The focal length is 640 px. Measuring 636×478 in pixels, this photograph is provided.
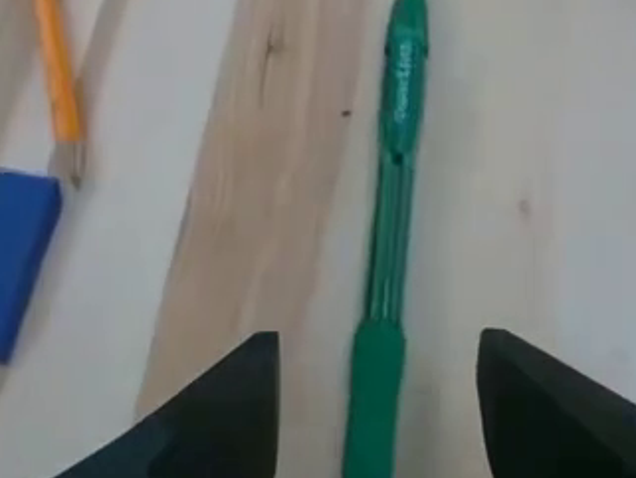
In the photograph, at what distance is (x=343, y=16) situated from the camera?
0.590 feet

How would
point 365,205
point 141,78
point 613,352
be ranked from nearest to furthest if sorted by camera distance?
point 613,352
point 365,205
point 141,78

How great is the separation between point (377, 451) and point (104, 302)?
3.05 inches

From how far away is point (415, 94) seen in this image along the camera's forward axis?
0.163 meters

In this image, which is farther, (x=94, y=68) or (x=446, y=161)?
(x=94, y=68)

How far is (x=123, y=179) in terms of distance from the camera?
0.567ft

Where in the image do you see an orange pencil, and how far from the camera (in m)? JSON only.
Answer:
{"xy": [46, 26], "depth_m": 0.192}

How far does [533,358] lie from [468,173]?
0.237 feet

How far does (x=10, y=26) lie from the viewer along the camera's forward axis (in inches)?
7.85

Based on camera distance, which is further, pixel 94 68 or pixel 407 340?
pixel 94 68

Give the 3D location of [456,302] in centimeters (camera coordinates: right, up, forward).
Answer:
(3.1, -1.4, 14.7)

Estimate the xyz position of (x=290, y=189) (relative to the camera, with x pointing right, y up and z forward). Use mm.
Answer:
(-7, 13, 164)

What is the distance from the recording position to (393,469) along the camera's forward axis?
5.24 inches

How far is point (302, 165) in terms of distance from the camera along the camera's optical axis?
0.543 feet

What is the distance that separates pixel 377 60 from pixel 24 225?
0.102 m

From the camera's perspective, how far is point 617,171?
0.152 metres

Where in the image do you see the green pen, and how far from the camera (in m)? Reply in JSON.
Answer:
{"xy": [381, 274], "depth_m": 0.147}

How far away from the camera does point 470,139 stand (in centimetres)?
16.0

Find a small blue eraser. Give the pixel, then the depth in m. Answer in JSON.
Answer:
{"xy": [0, 262], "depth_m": 0.161}

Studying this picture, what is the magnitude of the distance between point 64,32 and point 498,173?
0.135 m
